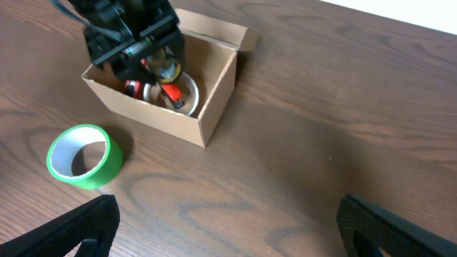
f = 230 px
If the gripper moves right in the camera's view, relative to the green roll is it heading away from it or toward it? Away from it.
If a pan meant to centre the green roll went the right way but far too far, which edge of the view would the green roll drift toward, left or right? Right.
